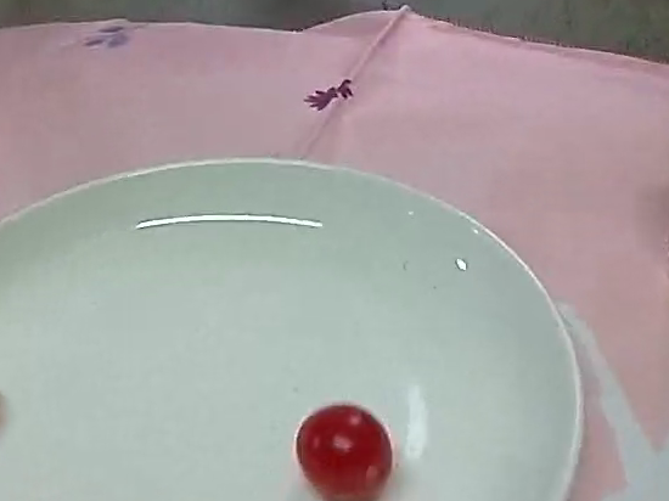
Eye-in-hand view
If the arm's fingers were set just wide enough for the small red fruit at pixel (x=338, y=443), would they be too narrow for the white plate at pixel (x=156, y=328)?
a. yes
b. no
a
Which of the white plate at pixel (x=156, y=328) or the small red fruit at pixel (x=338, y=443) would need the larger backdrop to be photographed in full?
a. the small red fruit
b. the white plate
b
